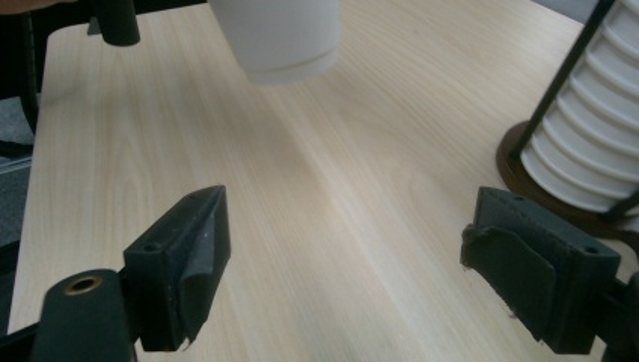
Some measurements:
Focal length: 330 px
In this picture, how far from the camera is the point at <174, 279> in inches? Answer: approximately 2.6 in
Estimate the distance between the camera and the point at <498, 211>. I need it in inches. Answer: approximately 3.4 in
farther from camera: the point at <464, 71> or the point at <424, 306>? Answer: the point at <464, 71>
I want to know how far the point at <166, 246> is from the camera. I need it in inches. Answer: approximately 2.5 in
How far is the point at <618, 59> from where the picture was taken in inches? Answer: approximately 6.2 in
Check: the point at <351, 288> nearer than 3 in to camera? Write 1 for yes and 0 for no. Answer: 0
